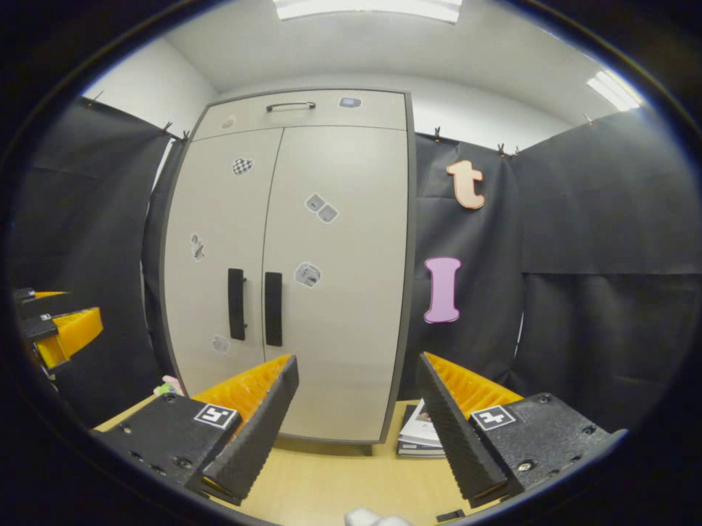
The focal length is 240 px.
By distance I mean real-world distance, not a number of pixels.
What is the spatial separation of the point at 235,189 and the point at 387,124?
0.341 m

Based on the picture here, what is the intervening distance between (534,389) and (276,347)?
1.155 m

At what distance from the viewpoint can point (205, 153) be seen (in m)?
0.404

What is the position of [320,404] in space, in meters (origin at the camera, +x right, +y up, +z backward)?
(-0.066, -0.335, -0.405)

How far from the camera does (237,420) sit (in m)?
0.064

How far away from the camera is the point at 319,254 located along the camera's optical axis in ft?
1.313

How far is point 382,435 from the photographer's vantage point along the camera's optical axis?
40.5 centimetres

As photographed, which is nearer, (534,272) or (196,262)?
(196,262)

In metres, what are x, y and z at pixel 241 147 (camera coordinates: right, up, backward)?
(-0.233, 0.279, -0.404)

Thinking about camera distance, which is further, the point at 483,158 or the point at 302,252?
the point at 483,158

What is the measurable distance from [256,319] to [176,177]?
0.416 m

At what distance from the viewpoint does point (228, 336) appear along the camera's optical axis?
0.407 meters

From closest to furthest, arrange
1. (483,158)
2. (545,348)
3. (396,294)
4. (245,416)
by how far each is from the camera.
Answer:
(245,416), (396,294), (545,348), (483,158)

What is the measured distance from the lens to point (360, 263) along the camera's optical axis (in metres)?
0.398

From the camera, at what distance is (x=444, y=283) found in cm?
90.6

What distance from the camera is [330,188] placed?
1.312 feet

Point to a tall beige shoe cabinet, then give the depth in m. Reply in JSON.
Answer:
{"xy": [340, 242], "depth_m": 0.399}

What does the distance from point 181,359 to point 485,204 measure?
1284 mm
